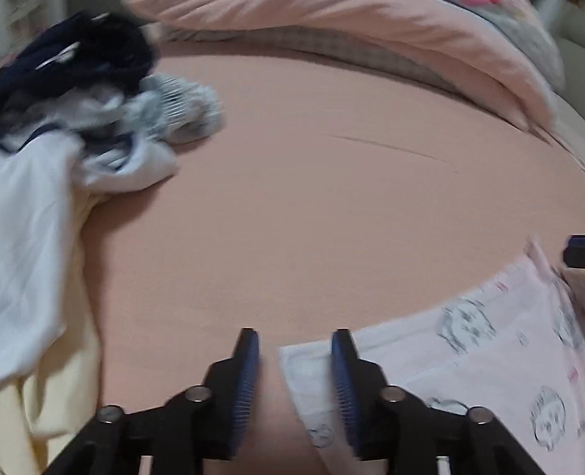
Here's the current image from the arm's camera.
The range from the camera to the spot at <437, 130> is 0.35 meters.
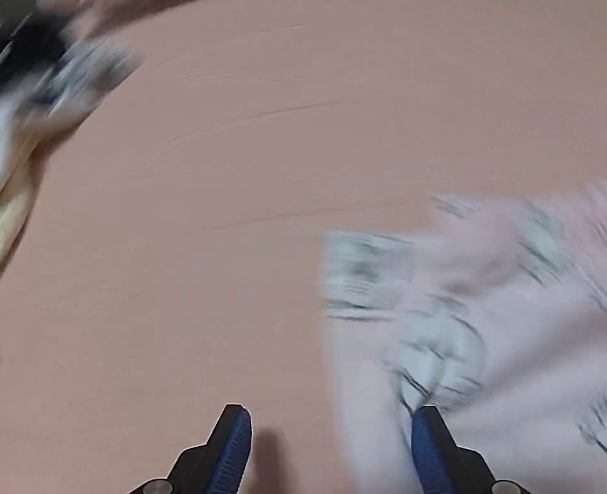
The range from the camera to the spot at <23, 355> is 0.18 meters.
